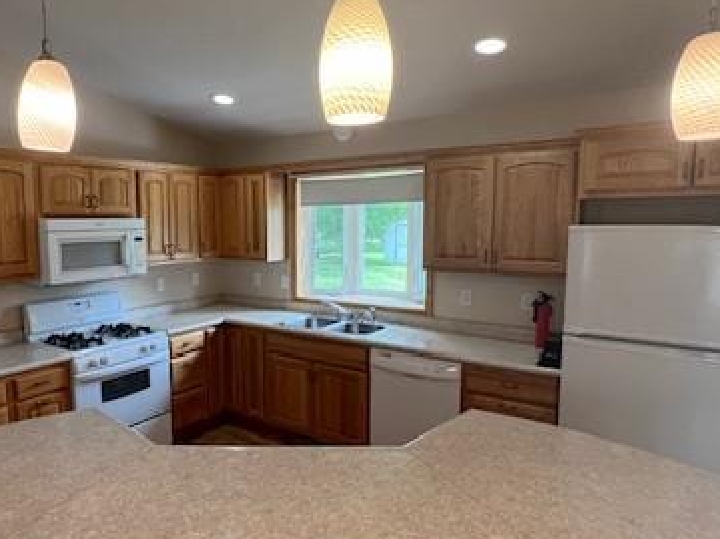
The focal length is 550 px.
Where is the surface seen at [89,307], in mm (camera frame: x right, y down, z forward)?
(-1946, 273, 3693)

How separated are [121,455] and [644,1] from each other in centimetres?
260

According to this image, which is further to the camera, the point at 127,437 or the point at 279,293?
the point at 279,293

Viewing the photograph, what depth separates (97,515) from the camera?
1227 millimetres

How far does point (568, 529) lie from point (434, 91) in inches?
106

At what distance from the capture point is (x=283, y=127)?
427cm

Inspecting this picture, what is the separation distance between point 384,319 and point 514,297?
97 cm

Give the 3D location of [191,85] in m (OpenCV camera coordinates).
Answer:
(-1.12, -1.22, 3.51)

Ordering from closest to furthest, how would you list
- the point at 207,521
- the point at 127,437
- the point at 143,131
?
the point at 207,521 < the point at 127,437 < the point at 143,131

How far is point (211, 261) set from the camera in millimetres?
4841

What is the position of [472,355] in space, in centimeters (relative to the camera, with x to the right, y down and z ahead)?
(60, 49, 323)

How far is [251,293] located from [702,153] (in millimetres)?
3338

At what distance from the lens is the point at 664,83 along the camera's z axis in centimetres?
316

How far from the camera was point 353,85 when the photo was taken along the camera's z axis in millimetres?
1135

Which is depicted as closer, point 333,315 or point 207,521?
point 207,521

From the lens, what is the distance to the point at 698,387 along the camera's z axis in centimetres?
258

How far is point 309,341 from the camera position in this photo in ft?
12.5

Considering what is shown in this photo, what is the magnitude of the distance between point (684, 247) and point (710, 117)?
52.3 inches

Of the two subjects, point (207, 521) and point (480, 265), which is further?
point (480, 265)

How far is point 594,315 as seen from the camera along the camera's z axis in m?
2.77

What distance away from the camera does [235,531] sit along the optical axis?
1.21 metres

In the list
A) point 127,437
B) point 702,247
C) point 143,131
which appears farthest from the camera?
point 143,131

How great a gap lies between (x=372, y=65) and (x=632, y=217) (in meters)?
2.56
